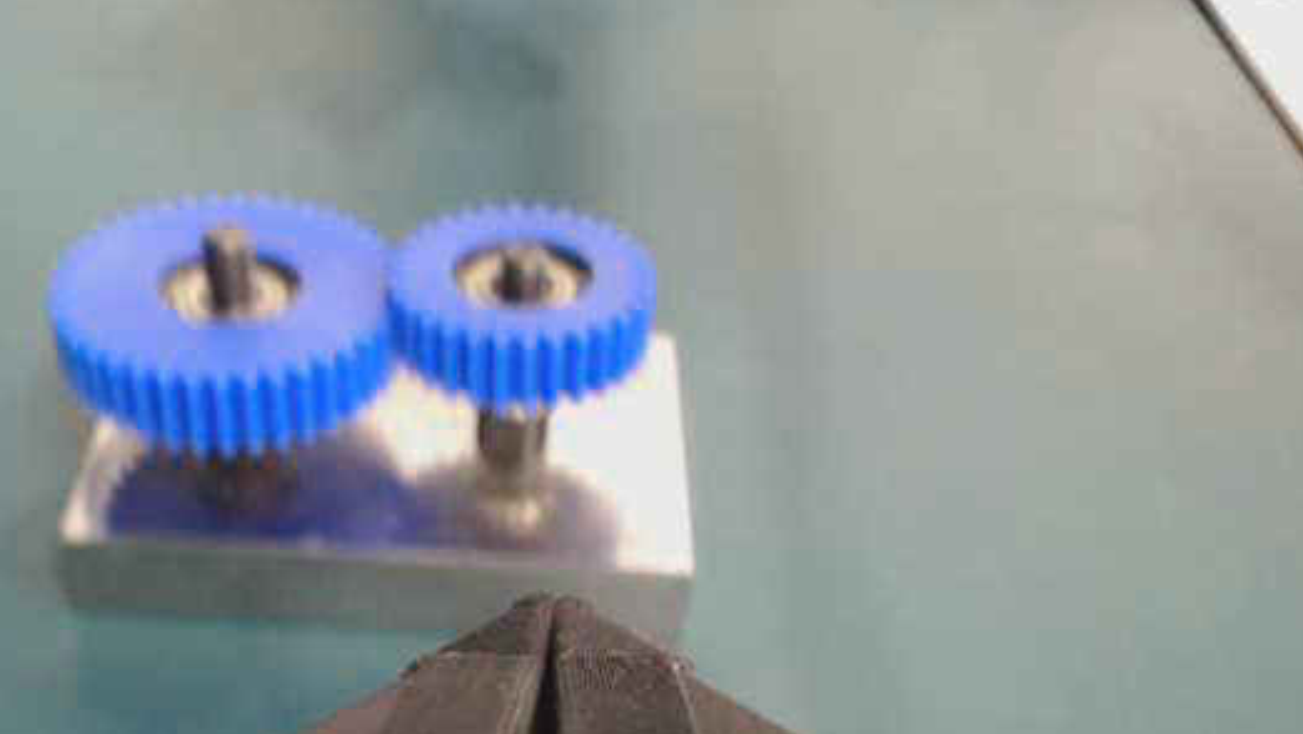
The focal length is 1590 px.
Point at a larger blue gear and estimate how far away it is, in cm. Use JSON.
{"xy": [230, 388], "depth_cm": 35.9}
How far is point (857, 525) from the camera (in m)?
0.440
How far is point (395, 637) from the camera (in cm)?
39.4
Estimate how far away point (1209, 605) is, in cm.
42.7
